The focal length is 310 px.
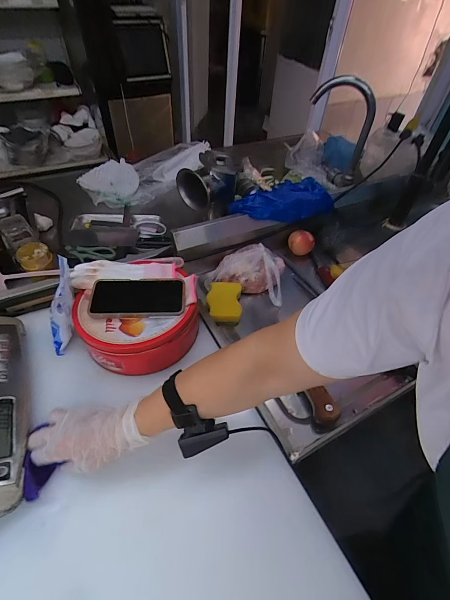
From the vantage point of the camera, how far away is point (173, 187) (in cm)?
101.4

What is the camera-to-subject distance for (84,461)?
0.413 meters

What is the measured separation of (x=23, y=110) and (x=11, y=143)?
29.7 cm

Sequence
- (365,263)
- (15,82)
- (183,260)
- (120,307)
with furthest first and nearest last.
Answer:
(15,82) > (183,260) > (120,307) > (365,263)

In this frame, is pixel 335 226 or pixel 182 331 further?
pixel 335 226

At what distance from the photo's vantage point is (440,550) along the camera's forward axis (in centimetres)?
71.5

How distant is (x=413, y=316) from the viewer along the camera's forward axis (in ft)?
0.645

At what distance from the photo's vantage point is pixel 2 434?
0.451 meters

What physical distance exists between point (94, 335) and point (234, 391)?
0.280m

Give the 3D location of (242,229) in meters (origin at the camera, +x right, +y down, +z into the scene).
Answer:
(0.045, -0.175, 0.762)

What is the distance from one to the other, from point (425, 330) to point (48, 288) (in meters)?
0.680

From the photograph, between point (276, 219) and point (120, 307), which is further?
point (276, 219)

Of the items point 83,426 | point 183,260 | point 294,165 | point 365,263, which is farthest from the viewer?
point 294,165

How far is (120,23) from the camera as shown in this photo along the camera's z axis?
63.21 inches

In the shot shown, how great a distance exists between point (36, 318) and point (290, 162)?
1126 millimetres

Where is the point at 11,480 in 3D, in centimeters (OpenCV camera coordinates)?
(-29.0, 24.6, 41.6)

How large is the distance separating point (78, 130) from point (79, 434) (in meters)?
2.034

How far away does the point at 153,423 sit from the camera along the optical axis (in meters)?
0.405

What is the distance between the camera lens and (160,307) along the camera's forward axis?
0.549 metres

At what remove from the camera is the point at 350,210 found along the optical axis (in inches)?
35.00

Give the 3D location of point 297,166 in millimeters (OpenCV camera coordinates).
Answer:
(311, -572, 1304)

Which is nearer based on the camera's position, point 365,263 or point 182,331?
point 365,263

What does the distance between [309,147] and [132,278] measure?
106.2 cm
